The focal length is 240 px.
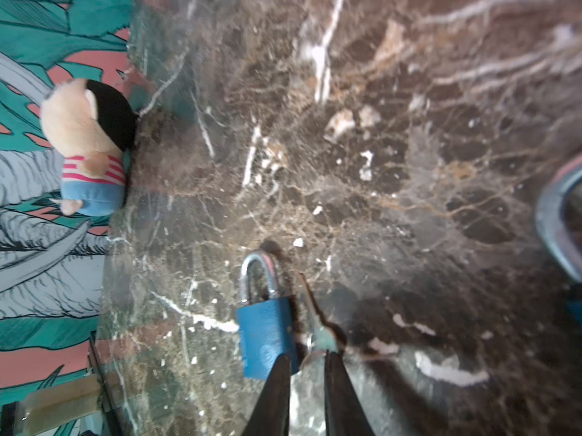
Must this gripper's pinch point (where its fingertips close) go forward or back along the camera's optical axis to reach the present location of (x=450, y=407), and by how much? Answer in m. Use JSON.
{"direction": "back", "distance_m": 0.017}

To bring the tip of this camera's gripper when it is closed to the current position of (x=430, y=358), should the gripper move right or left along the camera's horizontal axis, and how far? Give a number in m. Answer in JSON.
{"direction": "right", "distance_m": 0.044}

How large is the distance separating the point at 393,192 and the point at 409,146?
1.7 cm

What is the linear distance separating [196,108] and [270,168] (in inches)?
5.17

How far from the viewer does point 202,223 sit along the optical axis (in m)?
0.210

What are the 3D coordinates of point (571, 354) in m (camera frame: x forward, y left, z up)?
(0.058, -0.074, -0.033)

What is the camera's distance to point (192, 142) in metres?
0.235

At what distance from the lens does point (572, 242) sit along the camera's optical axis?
5.6 centimetres

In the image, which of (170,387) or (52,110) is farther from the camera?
(52,110)

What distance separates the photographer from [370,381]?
96 mm

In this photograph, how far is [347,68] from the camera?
11.7 cm

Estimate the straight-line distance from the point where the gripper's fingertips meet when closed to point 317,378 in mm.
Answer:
30

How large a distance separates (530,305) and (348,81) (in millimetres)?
107

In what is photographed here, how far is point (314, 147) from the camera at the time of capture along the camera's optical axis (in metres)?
0.128

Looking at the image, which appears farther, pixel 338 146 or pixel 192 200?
pixel 192 200

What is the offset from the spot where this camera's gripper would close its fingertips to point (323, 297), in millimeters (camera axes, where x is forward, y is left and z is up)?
(23, -11, 17)

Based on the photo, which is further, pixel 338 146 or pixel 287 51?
pixel 287 51

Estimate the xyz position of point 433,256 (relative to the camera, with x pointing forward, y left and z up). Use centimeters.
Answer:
(8.4, -5.1, -1.3)

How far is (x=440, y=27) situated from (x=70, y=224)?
0.612m

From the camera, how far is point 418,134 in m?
0.091

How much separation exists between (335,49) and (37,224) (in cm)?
57.1

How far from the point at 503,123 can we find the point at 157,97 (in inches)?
14.07

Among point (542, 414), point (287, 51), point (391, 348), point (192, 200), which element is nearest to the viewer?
point (542, 414)

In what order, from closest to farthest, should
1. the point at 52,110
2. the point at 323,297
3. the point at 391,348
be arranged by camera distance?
1. the point at 391,348
2. the point at 323,297
3. the point at 52,110

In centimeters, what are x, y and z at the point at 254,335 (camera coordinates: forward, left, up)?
(12.7, 1.8, -5.8)

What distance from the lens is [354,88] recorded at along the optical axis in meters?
0.113

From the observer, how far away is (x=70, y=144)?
339mm
